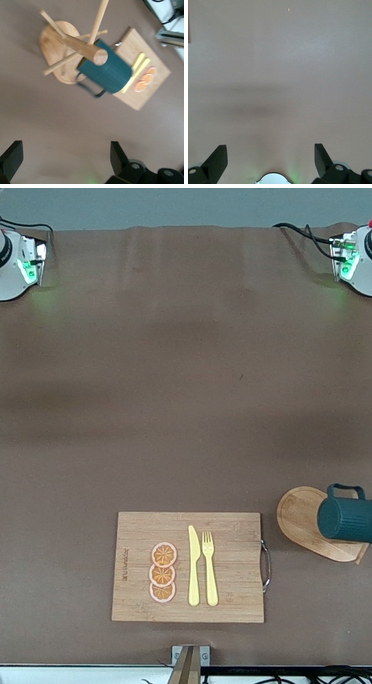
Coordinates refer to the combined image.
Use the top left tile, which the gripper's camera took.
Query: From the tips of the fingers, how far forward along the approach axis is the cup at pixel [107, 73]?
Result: 0.125 meters
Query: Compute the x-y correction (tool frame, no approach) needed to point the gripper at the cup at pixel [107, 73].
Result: right: 0.070 meters; up: 0.091 meters
